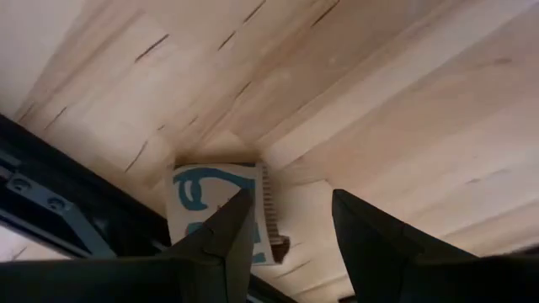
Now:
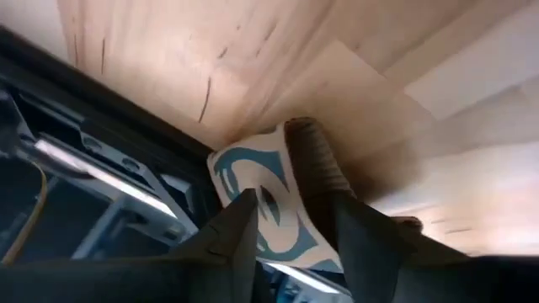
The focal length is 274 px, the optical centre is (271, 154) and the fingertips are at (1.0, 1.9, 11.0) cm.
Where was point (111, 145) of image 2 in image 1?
[43, 184]
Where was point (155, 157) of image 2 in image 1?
[82, 198]
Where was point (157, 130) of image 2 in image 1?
[85, 177]
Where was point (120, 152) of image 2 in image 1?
[49, 191]
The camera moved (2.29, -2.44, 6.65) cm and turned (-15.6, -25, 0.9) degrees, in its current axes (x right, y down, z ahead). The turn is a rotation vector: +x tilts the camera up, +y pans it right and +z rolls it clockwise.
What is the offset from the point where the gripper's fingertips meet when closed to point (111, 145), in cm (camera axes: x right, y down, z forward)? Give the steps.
Same point in image 1: (43, 184)
Lens distortion: small
With the camera's turn undone = (43, 184) rotated by (15.6, 25, -0.9) degrees = (198, 111)
Parallax in x = 198 - 111 = 87 px
Pixels from centre = 198 - 271 = -73 px
Depth = (focal length * move right - pixels from centre * move ahead) / parallax = (274 * 2.29 - (-73) * 6.65) / 87 = (627.46 - (-485.45)) / 87 = 1112.91 / 87 = 12.8 cm
Right of the camera = (x - centre x) * depth / focal length = (111 - 271) * 12.8 / 274 = -7.5 cm
Down from the camera = (y - centre y) * depth / focal length = (145 - 154) * 12.8 / 274 = -0.4 cm
From the fingertips = (right, down, depth) - fingertips = (-7.5, -0.4, 12.8) - (1.0, 1.9, 11.0) = (-8.5, -2.3, 1.8) cm
Between the fingers? no
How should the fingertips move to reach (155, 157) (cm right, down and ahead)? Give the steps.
Same point in image 1: (82, 198)
Lens distortion: small
With the camera's turn undone = (82, 198) rotated by (15.6, 25, -0.9) degrees = (226, 122)
Parallax in x = 226 - 155 = 71 px
Pixels from centre = 226 - 271 = -45 px
Depth = (focal length * move right - pixels from centre * move ahead) / parallax = (274 * 2.29 - (-45) * 6.65) / 71 = (627.46 - (-299.25)) / 71 = 926.71 / 71 = 13.1 cm
Right of the camera = (x - centre x) * depth / focal length = (155 - 271) * 13.1 / 274 = -5.5 cm
Down from the camera = (y - centre y) * depth / focal length = (157 - 154) * 13.1 / 274 = 0.1 cm
From the fingertips = (right, down, depth) - fingertips = (-5.5, 0.1, 13.1) - (1.0, 1.9, 11.0) = (-6.5, -1.8, 2.1) cm
Between the fingers? no
